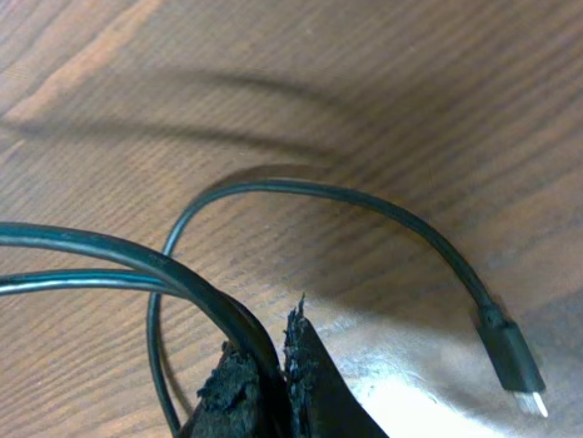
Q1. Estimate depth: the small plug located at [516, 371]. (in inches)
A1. 4.7 in from the camera.

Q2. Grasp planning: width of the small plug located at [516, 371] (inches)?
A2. Something like 0.4 in.

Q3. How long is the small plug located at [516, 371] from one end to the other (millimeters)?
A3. around 35 mm

